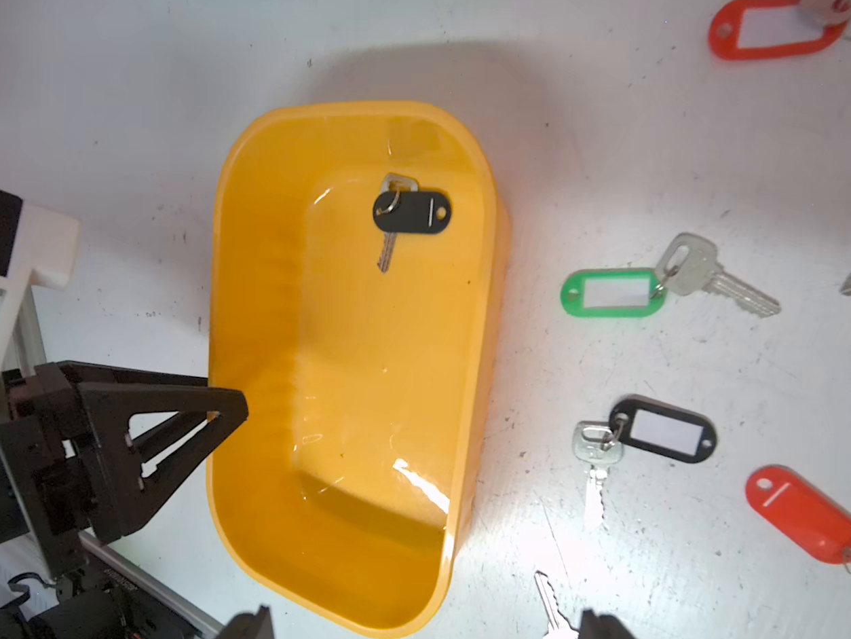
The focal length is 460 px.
### If this photo were cropped to just its right half, would most of the green-tagged key at x=601, y=293 survive the crop?
yes

### Counting the black oval plastic tag at x=651, y=426 and the red-tagged key at x=787, y=500, how many lie further left in the image than the red-tagged key at x=787, y=500: none or one?
one

### Suppose someone at the camera is told the red-tagged key at x=787, y=500 is rightward of the black oval plastic tag at x=651, y=426. Were they told the truth?
yes

### Scanning upward from the bottom edge of the image, which of the green-tagged key at x=601, y=293 or the red-tagged key at x=787, y=500 do you hit first?
the red-tagged key

